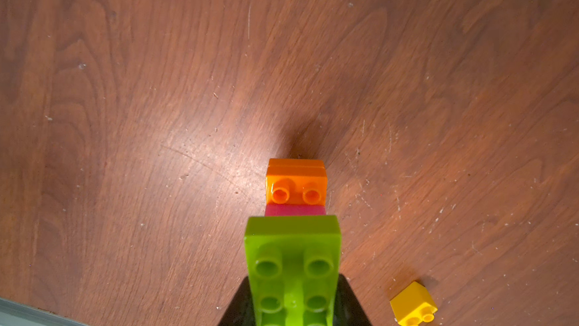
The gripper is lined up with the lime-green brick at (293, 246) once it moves 2 mm to the left and 32 mm up.
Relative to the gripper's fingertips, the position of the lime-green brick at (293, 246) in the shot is higher.
